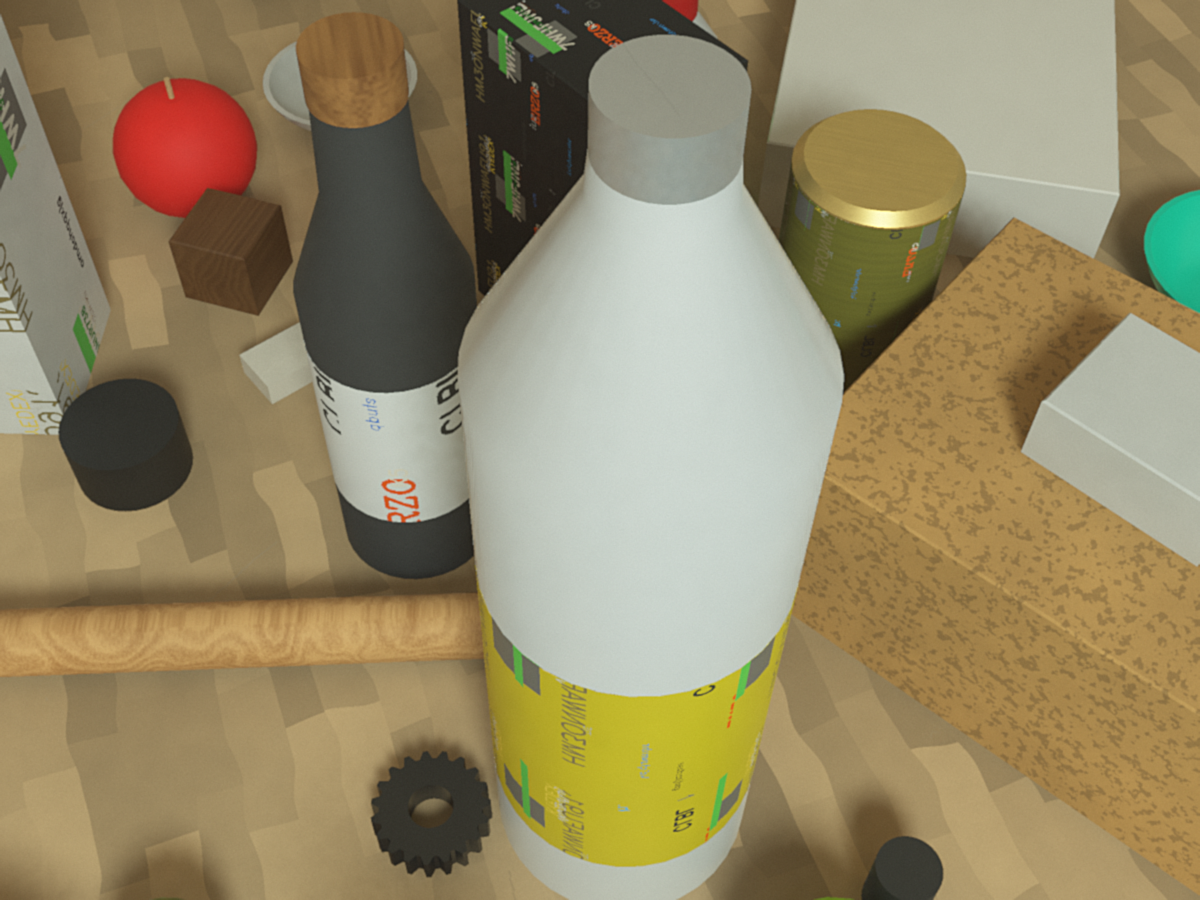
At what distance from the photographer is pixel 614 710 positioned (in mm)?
366

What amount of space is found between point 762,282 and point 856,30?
45.5 centimetres

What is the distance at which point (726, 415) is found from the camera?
0.290m

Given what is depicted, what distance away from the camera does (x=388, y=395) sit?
0.470m

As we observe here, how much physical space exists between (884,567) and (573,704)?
163 mm

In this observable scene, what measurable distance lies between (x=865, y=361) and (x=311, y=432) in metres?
0.234

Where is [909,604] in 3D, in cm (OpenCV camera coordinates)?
(10.8, 5.4, 49.5)

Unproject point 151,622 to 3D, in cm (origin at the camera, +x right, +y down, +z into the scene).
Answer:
(-16.4, 6.3, 51.8)

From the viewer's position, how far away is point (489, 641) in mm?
389

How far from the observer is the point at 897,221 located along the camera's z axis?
517 millimetres

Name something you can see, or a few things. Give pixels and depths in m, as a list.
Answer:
- gear [443,837]: 0.484 m

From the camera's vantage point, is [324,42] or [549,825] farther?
[549,825]

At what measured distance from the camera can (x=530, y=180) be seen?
22.08 inches

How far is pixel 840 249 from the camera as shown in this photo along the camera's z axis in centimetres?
53.1

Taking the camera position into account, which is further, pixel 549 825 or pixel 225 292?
pixel 225 292

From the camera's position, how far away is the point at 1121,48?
776 mm

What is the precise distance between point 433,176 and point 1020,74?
0.946 ft

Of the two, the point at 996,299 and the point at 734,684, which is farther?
the point at 996,299
